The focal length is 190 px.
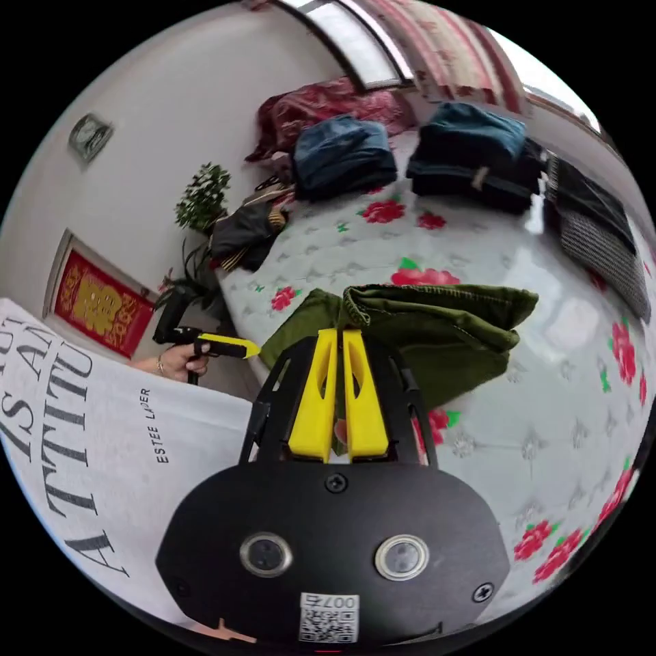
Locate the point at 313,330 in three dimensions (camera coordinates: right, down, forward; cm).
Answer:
(-3.6, -1.2, 41.1)

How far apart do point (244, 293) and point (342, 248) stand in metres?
0.361

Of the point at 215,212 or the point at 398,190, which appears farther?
the point at 215,212

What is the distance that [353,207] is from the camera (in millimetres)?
590

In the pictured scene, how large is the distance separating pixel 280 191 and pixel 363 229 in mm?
764

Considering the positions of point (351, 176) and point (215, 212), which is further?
point (215, 212)

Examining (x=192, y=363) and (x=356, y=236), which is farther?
(x=356, y=236)

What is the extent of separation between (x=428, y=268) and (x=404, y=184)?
0.452m

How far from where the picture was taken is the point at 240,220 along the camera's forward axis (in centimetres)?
65.0

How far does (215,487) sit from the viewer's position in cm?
4.0

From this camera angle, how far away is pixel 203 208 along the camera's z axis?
79.7 cm

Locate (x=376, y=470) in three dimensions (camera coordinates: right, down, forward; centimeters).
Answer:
(1.4, 3.9, 4.7)

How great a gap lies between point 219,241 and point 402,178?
0.775 meters

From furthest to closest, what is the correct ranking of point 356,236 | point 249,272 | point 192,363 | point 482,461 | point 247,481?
point 249,272
point 356,236
point 192,363
point 482,461
point 247,481

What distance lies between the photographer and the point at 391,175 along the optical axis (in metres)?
0.556

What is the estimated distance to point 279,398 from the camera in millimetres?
76

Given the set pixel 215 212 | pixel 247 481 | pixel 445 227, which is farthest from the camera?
pixel 215 212

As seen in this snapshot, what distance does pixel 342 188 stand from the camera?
0.629 m

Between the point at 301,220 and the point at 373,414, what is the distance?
819 millimetres

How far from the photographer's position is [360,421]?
0.217ft

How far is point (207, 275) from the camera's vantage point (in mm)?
1231

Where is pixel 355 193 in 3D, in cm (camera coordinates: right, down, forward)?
(10.1, -55.7, 63.2)

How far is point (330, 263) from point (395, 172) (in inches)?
19.33
